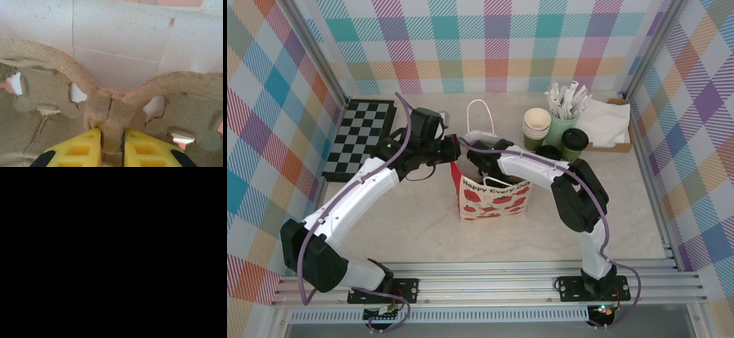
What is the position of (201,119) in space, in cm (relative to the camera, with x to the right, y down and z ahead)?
(6.5, 2.5, 9.7)

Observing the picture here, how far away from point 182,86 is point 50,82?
94 mm

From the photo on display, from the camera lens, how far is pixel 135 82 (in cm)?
10.7

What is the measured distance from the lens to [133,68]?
0.333ft

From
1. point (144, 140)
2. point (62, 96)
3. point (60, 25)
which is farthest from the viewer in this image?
point (62, 96)

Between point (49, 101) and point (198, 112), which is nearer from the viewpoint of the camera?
point (198, 112)

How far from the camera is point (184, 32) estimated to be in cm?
8.6

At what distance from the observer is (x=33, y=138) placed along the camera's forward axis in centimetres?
11.8

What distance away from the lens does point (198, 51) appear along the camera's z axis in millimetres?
91

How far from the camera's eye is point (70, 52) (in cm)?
10.0

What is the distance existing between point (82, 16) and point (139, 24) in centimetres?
3.7

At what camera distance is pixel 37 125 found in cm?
12.4

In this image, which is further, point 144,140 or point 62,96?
point 62,96

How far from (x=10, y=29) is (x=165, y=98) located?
0.395ft

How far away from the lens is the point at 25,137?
118 mm

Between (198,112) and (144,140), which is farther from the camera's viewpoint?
(198,112)

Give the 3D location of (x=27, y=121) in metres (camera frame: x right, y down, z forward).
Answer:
(-0.076, 0.035, 0.125)

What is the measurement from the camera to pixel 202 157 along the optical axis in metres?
0.099

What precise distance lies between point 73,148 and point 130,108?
0.038m

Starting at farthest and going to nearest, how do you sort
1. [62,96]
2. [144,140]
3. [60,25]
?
[62,96]
[60,25]
[144,140]

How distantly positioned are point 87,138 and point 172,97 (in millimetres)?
64

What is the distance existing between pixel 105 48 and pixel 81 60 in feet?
0.067

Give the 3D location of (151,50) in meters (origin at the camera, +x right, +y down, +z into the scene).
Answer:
(0.029, -0.023, 0.094)
